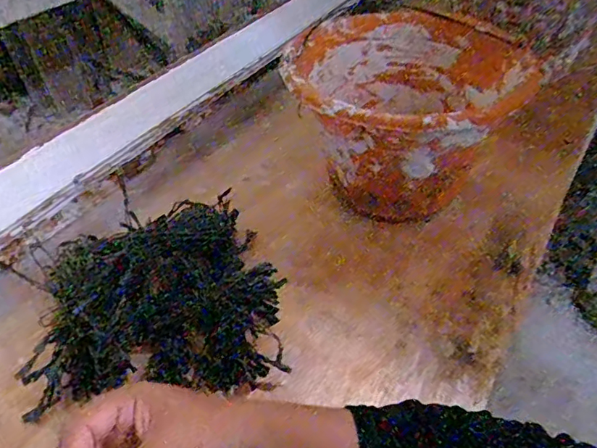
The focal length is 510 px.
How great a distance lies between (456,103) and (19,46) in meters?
2.126

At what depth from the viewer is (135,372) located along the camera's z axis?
16.72 inches

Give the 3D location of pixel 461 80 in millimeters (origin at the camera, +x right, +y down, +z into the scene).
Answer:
(193, -170, 598)

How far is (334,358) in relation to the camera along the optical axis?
0.452 metres

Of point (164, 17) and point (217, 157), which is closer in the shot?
point (217, 157)

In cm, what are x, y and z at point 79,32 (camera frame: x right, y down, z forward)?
(-91.3, -79.6, 209.0)

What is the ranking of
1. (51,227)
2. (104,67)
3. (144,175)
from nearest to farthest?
(51,227) → (144,175) → (104,67)

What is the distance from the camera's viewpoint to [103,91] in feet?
7.401

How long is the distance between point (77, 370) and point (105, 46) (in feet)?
6.483

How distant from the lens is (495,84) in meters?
0.543

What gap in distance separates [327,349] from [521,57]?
35.8 centimetres

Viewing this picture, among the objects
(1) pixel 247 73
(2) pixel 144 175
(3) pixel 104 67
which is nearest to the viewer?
(2) pixel 144 175

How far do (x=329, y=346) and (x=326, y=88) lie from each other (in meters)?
0.295

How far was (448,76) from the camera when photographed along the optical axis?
2.004 feet

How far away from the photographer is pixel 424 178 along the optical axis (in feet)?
1.658

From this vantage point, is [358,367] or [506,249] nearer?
[358,367]

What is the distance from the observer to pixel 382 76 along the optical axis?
632mm

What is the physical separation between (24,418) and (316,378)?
0.778ft

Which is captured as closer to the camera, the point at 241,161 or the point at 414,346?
the point at 414,346

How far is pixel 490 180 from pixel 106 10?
1.931 meters

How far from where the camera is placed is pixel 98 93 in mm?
2274

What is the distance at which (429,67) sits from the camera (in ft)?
2.035

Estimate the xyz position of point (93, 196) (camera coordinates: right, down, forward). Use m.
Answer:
(-0.239, -0.032, 0.587)
